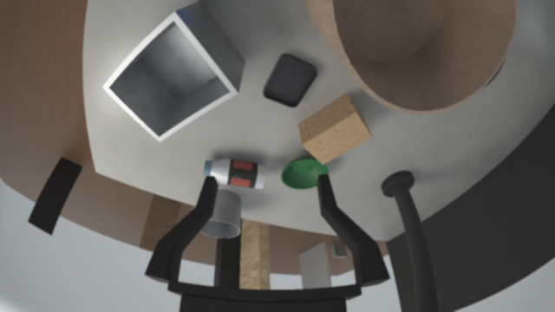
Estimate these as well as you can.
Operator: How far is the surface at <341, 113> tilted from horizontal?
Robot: 90 degrees
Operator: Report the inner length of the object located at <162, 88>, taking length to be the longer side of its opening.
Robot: 11.6 centimetres
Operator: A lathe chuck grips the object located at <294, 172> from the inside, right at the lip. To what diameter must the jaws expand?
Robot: 8.7 centimetres
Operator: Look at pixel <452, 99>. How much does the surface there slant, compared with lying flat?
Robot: 89 degrees
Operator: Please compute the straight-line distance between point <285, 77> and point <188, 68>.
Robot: 13.5 centimetres
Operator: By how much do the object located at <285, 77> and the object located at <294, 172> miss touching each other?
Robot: 9.8 centimetres
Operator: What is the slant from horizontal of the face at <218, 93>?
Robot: 90 degrees
